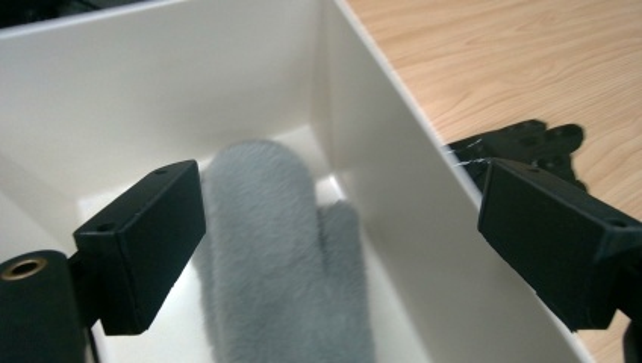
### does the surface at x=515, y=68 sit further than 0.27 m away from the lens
yes

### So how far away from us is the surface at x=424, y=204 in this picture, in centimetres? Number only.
18.8

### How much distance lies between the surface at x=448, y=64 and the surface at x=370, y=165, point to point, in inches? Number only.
8.4

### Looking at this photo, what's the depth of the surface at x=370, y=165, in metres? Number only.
0.230

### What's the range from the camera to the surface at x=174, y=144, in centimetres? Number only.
25.5

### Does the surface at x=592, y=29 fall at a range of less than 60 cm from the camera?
yes

